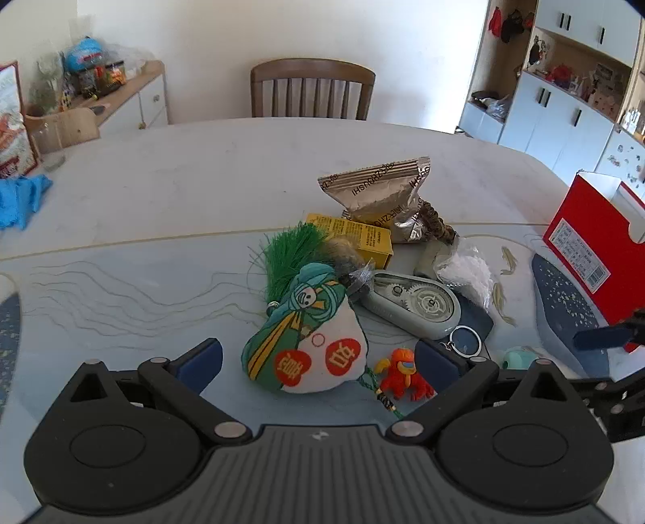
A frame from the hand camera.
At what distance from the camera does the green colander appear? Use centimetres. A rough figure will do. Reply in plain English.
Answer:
This image doesn't seem to have a green colander in it.
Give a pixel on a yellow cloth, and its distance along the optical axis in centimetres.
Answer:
I can't answer that: there isn't a yellow cloth in the photo.
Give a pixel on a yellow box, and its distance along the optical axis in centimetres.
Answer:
(359, 235), 24 centimetres
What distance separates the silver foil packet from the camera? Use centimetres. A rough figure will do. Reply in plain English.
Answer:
Estimated at 24 centimetres.
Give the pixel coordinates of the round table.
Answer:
(161, 193)
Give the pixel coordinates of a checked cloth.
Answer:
I can't spot any checked cloth.
